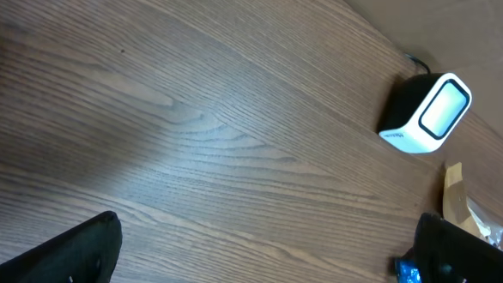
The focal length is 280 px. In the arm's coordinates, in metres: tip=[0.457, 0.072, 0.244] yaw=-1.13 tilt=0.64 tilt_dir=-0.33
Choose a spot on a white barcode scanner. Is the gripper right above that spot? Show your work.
White barcode scanner: pixel (431, 99)
Where the gripper would land: (161, 155)
Gap right in the image ~ 0.366 m
Gap up in the image ~ 0.077 m
Image right, in the arm's axes = (cos(yaw), sin(yaw)) = (cos(-1.13), sin(-1.13)) = (0.427, -0.904)
Image up, in the arm's axes = (-sin(yaw), cos(yaw)) = (0.904, 0.427)
Move = gap right * image right + gap up * image up = 0.366 * (0.427, -0.904) + 0.077 * (0.904, 0.427) = (0.226, -0.298) m
New position = tip + move = (0.457, 0.072) + (0.226, -0.298) = (0.683, -0.226) m
Distance to move = sqrt(0.226**2 + (-0.298)**2) = 0.374 m
Lined up (within 0.02 m)? 0.374 >= 0.02, so no
